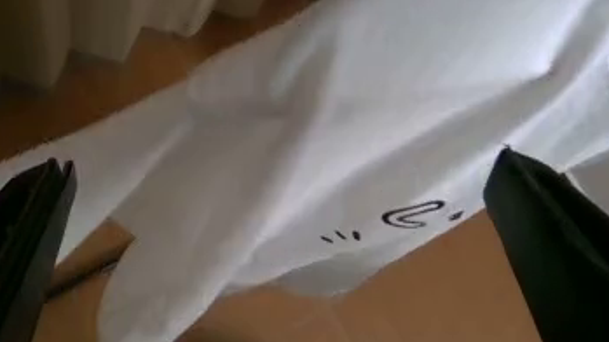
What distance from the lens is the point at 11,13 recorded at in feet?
3.399

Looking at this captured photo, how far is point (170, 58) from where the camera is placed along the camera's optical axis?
1501 mm

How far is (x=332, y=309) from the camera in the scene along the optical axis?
4.615ft

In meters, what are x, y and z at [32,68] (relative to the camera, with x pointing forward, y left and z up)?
(1.215, 0.607, 0.229)

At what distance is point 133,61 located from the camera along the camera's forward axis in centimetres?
145.7

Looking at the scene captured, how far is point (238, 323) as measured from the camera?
1310 mm

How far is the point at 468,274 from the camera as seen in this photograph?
1.598 meters

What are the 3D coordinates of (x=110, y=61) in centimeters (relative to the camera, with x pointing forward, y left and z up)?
(141.8, 49.7, 27.9)

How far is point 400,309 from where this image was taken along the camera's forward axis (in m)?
1.481

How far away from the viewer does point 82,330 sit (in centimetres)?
117.5

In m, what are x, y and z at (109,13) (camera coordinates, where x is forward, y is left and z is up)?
(1.216, 0.429, 0.346)

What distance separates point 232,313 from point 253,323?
0.184 feet

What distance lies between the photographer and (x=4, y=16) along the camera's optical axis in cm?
104.8
